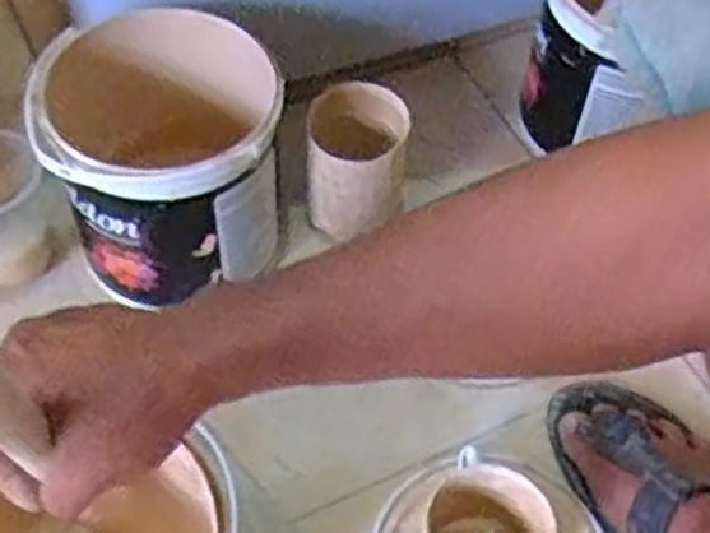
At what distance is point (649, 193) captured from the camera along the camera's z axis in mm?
347

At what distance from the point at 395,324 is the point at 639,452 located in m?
0.39

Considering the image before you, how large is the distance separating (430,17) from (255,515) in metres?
0.55

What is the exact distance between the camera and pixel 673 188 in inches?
13.48

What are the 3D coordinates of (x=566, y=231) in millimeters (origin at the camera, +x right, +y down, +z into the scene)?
(79, -13, 360)

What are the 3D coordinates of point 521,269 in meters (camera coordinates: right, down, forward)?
(0.064, 0.001, 0.368)

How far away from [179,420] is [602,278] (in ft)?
0.64

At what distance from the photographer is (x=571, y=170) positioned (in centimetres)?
37.2

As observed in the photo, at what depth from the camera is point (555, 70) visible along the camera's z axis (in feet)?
2.89

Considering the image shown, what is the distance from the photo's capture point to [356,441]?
0.77 metres

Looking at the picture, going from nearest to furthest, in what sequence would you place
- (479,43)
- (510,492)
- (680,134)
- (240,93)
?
(680,134)
(510,492)
(240,93)
(479,43)

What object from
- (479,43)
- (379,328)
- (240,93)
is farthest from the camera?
(479,43)

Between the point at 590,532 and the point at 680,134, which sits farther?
the point at 590,532

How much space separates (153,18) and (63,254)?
0.22 m

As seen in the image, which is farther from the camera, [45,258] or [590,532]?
[45,258]

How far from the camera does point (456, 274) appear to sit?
0.38 meters

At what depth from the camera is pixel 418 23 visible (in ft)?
3.31

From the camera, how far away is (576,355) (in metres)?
0.38

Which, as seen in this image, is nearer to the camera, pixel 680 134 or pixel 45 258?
pixel 680 134

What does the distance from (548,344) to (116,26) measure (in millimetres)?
538

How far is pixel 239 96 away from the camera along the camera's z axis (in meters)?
0.82

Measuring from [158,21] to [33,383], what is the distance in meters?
0.43

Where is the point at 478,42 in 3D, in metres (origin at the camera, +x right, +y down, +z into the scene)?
(0.130, -0.236, 1.017)
